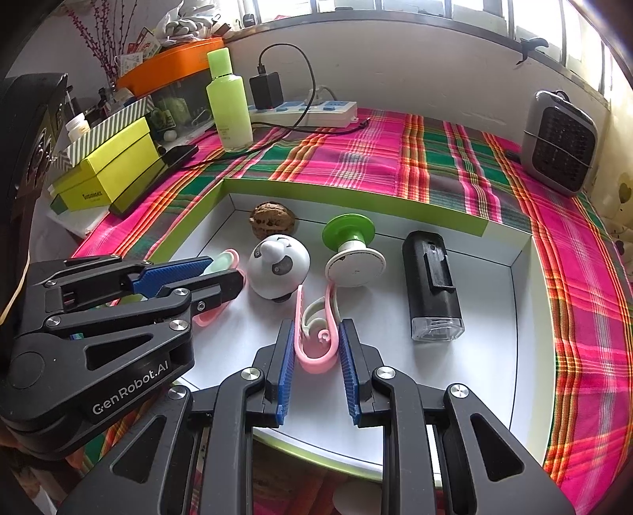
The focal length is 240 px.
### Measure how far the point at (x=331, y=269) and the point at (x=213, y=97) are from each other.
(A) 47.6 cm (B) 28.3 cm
(B)

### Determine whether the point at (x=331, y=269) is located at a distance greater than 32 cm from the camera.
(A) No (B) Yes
(A)

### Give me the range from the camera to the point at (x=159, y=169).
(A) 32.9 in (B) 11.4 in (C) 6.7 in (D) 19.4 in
(B)

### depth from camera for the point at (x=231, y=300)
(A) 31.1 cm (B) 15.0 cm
(B)

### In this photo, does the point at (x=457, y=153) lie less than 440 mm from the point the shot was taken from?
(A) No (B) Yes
(B)

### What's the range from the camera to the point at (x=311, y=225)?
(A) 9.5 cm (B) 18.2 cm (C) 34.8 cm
(B)

